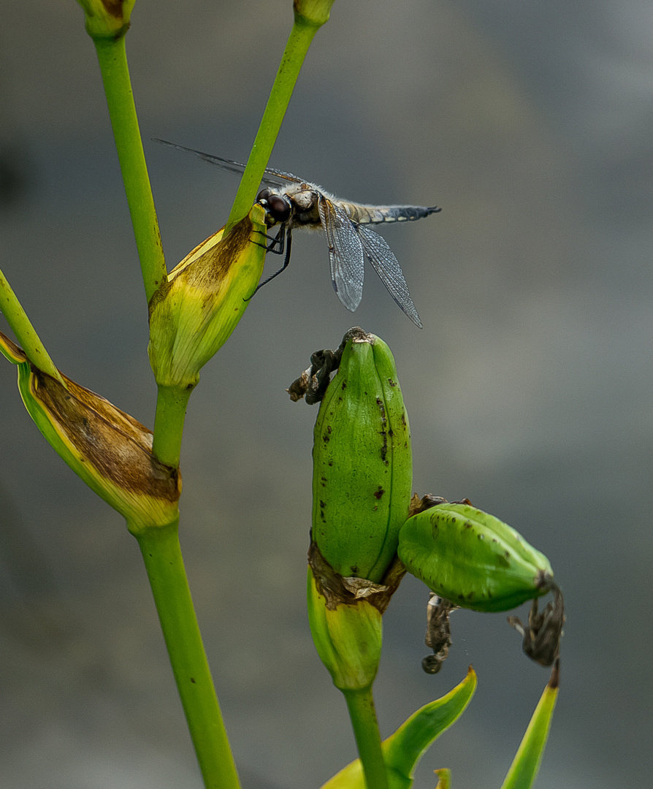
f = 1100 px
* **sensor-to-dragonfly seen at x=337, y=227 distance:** 9.0 inches.
